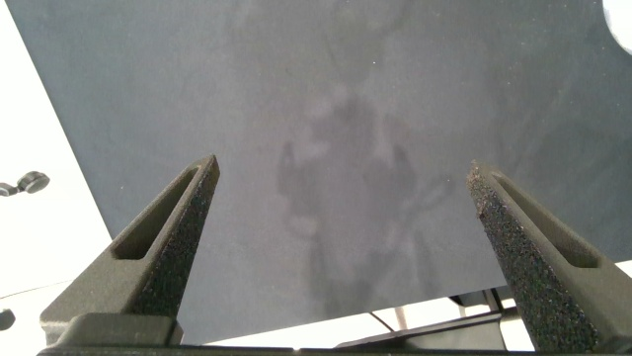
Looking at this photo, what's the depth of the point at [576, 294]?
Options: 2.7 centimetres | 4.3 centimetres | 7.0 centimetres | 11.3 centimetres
7.0 centimetres
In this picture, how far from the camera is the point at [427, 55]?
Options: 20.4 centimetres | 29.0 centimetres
29.0 centimetres
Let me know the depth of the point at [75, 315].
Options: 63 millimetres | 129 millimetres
63 millimetres
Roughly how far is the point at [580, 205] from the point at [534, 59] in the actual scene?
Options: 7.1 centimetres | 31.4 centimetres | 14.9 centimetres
14.9 centimetres
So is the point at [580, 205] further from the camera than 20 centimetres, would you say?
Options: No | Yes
Yes
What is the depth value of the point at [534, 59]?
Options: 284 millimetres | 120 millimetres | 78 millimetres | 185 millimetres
284 millimetres
